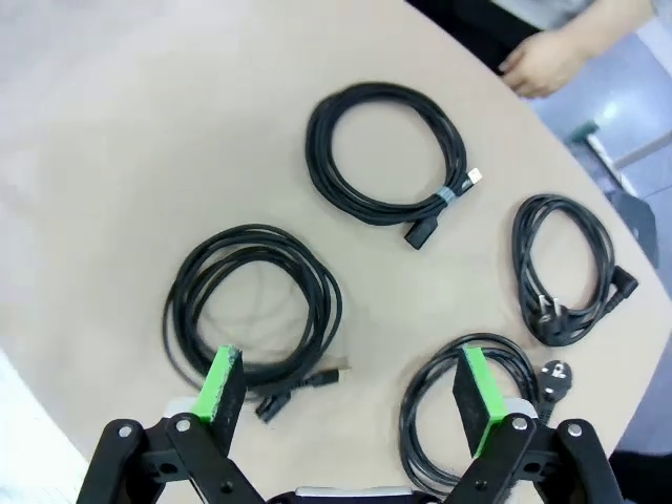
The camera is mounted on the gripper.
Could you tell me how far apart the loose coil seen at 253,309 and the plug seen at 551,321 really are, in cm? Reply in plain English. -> The real-world distance between the loose coil seen at 253,309 and the plug seen at 551,321 is approximately 27.4 cm.
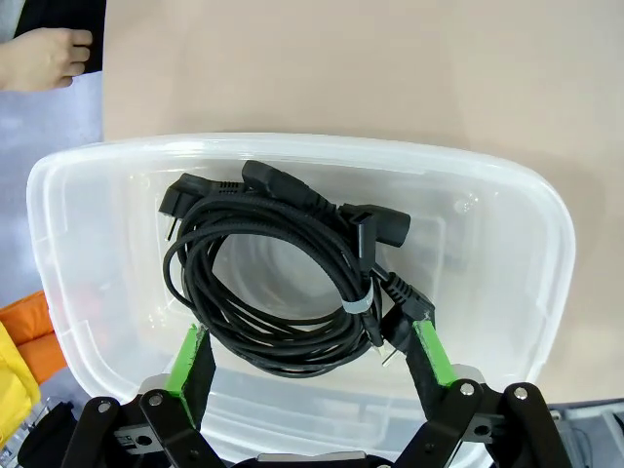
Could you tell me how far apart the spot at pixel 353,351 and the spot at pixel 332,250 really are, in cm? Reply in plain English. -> The real-world distance between the spot at pixel 353,351 and the spot at pixel 332,250 is approximately 8.7 cm.
